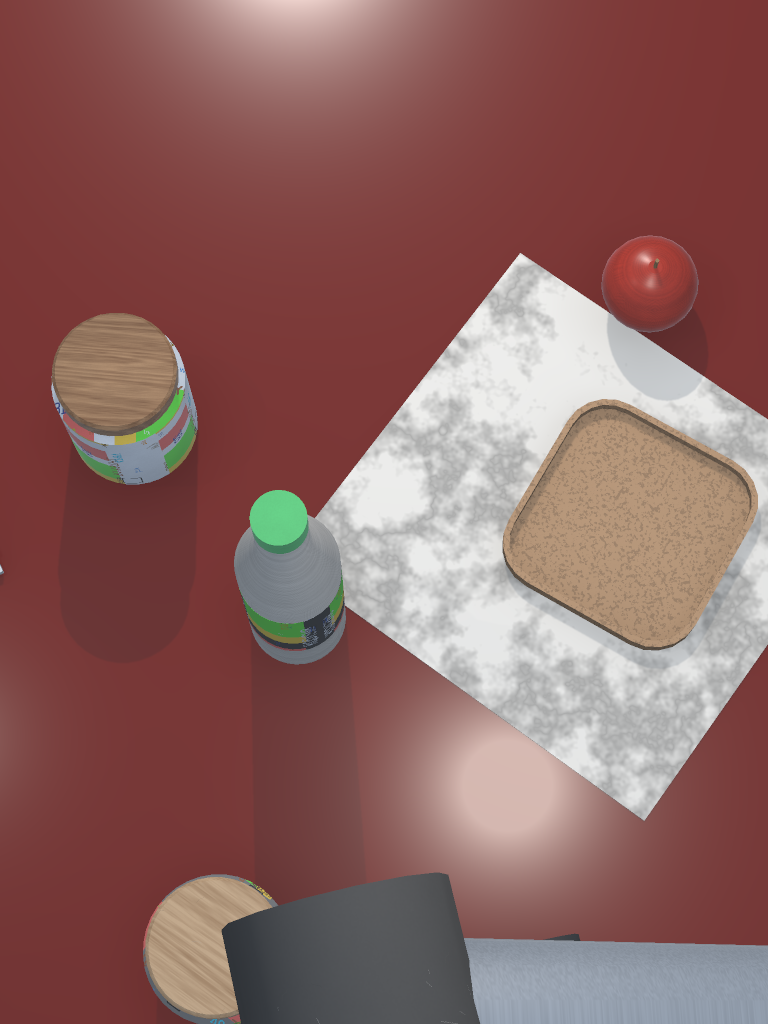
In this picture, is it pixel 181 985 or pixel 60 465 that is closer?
pixel 181 985

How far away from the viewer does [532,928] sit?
4.031 ft

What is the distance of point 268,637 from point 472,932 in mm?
216

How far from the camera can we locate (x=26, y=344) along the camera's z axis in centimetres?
133.2

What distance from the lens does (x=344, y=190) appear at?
4.466ft

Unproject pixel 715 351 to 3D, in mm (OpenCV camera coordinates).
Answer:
(216, -104, 1329)

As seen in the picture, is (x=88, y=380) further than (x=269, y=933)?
Yes

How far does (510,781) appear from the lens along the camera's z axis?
1253mm

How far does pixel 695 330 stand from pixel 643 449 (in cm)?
9.1

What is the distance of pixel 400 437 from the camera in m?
1.313

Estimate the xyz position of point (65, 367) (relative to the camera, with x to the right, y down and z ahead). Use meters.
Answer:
(-0.189, -0.086, 1.213)

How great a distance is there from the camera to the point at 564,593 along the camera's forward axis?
50.44 inches

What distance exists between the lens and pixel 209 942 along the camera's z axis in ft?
3.708

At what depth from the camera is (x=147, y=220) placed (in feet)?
4.448

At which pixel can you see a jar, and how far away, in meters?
(198, 946), 1.130 meters

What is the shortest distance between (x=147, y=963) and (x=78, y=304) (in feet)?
1.460

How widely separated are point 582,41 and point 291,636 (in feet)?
1.570

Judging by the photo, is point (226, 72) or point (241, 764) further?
point (226, 72)
